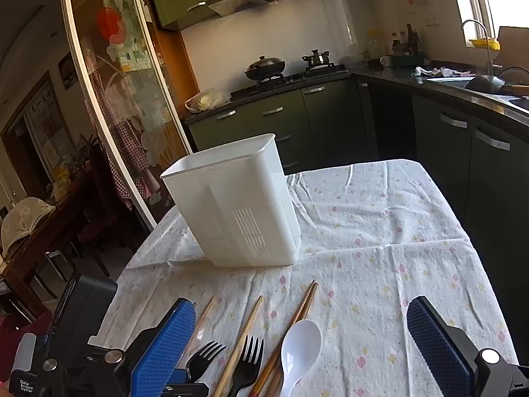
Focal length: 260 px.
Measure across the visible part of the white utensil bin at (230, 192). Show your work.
True size ≈ 16.3 cm
Opposite edges: (215, 147), (247, 265)
Apparent size = √((247 − 215)² + (265 − 147)²) = 122 px
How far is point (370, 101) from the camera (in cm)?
144.1
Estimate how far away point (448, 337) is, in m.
0.07
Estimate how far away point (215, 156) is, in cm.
31.6
